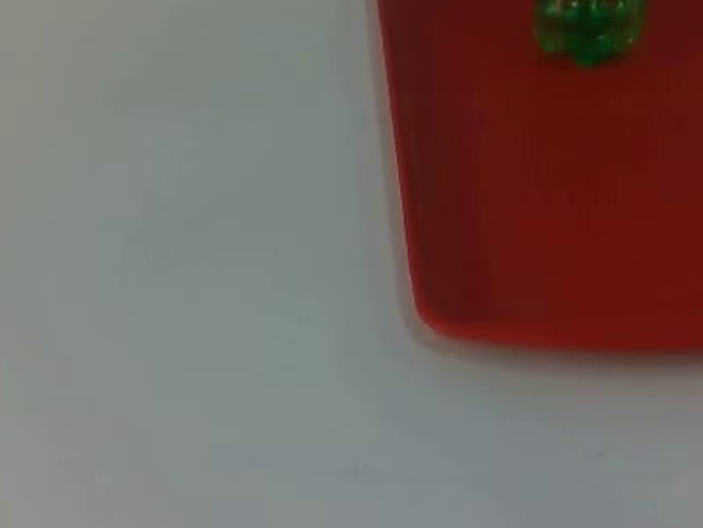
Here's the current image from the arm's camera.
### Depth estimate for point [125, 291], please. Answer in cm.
52.6cm

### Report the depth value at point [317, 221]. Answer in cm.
55.4cm

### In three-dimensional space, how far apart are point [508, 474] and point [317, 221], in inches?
6.9in

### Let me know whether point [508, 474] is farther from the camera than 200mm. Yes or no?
Yes

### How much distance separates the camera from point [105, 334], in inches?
20.0in

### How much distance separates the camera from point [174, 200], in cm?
56.9cm

